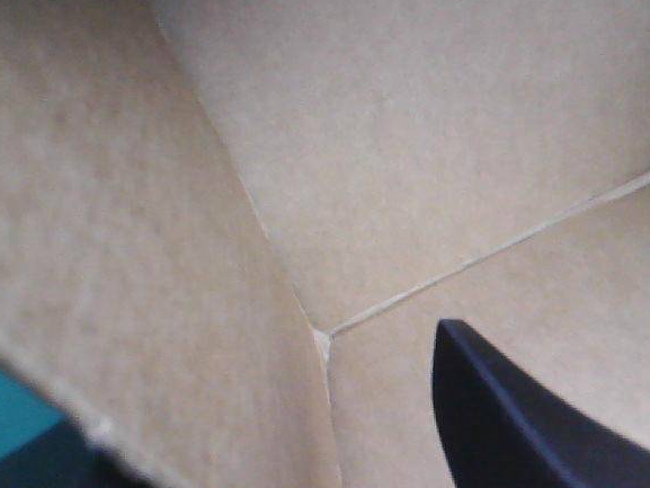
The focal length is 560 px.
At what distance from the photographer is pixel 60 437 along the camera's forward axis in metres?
0.076

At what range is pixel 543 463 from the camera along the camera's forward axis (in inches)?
2.78

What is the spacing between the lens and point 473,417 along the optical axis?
0.097 metres

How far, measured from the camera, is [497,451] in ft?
0.286

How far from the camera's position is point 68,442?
0.246ft

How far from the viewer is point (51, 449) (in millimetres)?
74

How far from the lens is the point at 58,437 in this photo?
76 millimetres

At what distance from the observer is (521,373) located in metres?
0.095

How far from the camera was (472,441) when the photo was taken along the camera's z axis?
0.098 m

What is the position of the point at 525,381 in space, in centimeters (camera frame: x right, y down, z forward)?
(3.2, 2.2, 9.2)
